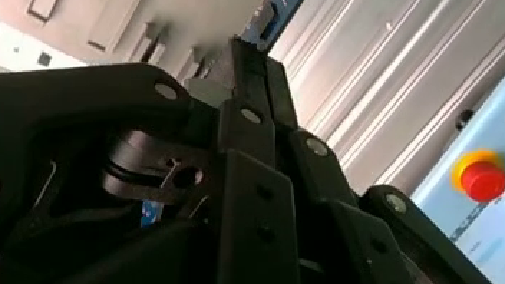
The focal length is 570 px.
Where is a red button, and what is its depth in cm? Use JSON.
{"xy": [484, 181], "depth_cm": 38.8}
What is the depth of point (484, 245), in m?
0.450
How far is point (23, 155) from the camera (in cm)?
8.2
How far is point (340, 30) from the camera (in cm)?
39.7
